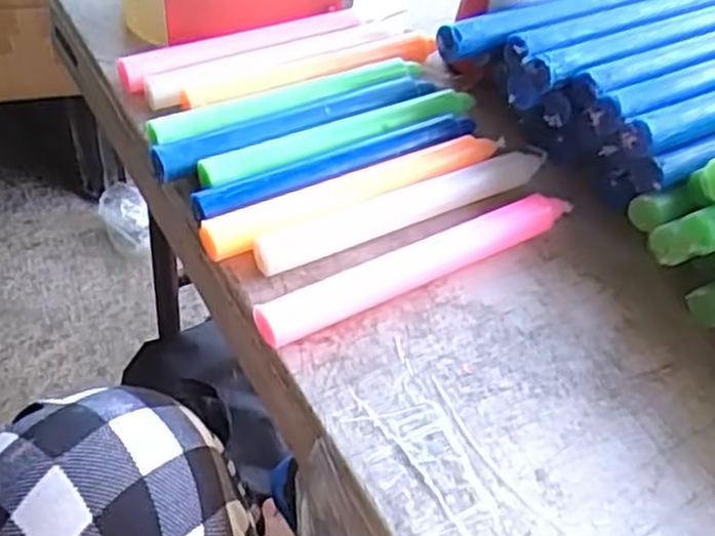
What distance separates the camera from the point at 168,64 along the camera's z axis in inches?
19.70

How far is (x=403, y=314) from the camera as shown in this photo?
418mm

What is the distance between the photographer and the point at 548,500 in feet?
1.172

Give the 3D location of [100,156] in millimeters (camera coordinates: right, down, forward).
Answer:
(-468, -203, 1378)

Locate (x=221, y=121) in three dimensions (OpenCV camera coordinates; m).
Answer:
(-0.085, -0.091, 0.474)

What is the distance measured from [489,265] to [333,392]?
12.8 centimetres

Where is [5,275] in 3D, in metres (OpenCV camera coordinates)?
(-0.601, 0.012, 1.286)

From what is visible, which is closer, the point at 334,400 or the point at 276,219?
the point at 334,400

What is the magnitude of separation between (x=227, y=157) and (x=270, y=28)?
138 mm

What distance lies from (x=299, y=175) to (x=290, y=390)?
0.134 meters

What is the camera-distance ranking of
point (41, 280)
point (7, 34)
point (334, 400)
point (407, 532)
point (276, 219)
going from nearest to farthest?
point (407, 532) < point (334, 400) < point (276, 219) < point (7, 34) < point (41, 280)

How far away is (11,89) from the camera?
3.622ft

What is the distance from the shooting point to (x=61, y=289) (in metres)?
1.283

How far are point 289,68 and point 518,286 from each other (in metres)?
0.215

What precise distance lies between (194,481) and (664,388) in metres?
0.244

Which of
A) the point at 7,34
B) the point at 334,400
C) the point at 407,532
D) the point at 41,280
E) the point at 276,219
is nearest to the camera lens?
the point at 407,532

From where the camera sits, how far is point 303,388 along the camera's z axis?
38.2cm

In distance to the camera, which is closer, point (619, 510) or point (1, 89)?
point (619, 510)

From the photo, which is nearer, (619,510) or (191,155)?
(619,510)

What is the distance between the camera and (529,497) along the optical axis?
1.172 ft

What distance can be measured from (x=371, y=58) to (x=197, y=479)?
31.6cm

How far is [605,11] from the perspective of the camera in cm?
51.9

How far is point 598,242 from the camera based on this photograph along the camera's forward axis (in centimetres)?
47.4
